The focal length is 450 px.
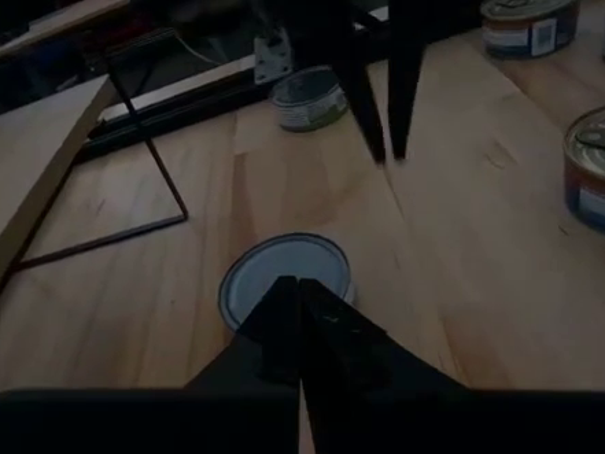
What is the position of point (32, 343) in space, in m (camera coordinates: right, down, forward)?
(-0.225, 0.097, 0.350)

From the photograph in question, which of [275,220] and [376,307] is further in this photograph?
[275,220]

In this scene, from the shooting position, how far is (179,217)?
41.9 cm

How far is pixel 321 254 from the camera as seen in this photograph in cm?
28.3

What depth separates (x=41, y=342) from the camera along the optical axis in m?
0.348

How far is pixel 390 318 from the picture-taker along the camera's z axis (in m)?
0.275

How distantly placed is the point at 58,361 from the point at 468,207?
0.327 meters

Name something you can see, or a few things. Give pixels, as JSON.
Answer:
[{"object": "blue-grey tin", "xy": [284, 269]}]

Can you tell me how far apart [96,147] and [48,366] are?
0.350 m

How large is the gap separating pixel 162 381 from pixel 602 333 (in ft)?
0.828

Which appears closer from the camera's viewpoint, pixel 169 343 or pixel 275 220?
pixel 169 343

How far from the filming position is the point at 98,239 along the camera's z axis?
43.7 centimetres

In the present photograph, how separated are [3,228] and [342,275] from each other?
18.0 centimetres

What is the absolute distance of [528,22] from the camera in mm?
422

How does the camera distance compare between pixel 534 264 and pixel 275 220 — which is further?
pixel 275 220

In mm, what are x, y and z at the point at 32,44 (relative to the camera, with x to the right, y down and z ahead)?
(-1479, -1000, 2291)

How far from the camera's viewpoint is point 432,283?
0.936ft

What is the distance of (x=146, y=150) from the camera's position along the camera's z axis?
561 millimetres
